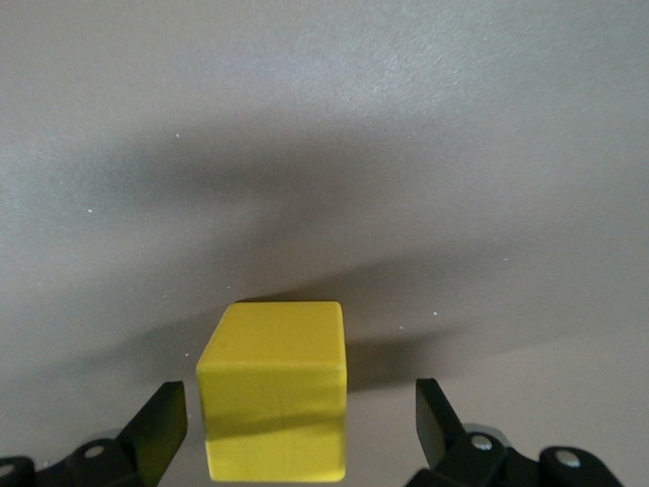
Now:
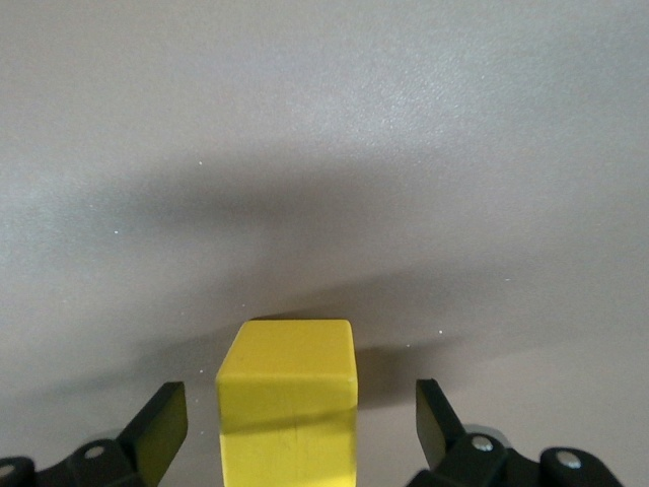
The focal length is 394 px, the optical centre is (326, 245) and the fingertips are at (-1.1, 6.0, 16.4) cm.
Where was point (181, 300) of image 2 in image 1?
[162, 282]
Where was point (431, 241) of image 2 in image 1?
[426, 219]
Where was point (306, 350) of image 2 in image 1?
[293, 336]
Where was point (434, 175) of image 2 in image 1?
[430, 147]
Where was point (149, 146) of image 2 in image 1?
[120, 117]
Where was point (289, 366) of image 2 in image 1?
[274, 353]
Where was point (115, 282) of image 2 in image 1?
[91, 264]
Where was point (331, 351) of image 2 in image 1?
[319, 336]
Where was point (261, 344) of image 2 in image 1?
[245, 329]
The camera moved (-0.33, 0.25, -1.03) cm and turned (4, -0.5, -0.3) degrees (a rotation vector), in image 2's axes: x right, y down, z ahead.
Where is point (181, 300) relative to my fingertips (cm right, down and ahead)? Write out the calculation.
Match in image 1: (162, 282)
Lens distortion: small
Corrected for the turn = (162, 282) rotated by (-4, 0.5, 0.3) degrees = (164, 309)
Shift in x = 164 - 181 = -17 px
Pixels from centre = 164 - 326 = -162 px
Depth = (focal length * move right - pixels from centre * move ahead) / shift = (394 * (-0.33) - (-162) * (-1.03)) / (-17) = (-130.02 - 166.86) / (-17) = -296.88 / (-17) = 17.5 cm
Right of the camera = (x - centre x) * depth / focal length = (181 - 326) * 17.5 / 394 = -6.4 cm
Down from the camera = (y - centre y) * depth / focal length = (300 - 245) * 17.5 / 394 = 2.4 cm
From the fingertips = (right, down, depth) - fingertips = (-6.4, 2.4, 17.5) - (-1.1, 6.0, 16.4) = (-5.3, -3.6, 1.1) cm
Would the fingertips close on that exact spot? no
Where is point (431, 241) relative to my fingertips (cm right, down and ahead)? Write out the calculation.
Match in image 1: (426, 219)
Lens distortion: small
Corrected for the turn = (426, 219) rotated by (-4, 0.5, 0.3) degrees = (430, 247)
Shift in y = 247 - 241 = 6 px, too small to triangulate
Depth ≈ 17.5 cm
Right of the camera = (x - centre x) * depth / focal length = (431 - 326) * 17.5 / 394 = 4.7 cm
Down from the camera = (y - centre y) * depth / focal length = (241 - 245) * 17.5 / 394 = -0.2 cm
From the fingertips = (right, down, depth) - fingertips = (4.7, -0.2, 17.5) - (-1.1, 6.0, 16.4) = (5.8, -6.2, 1.1) cm
Would the fingertips close on that exact spot? no
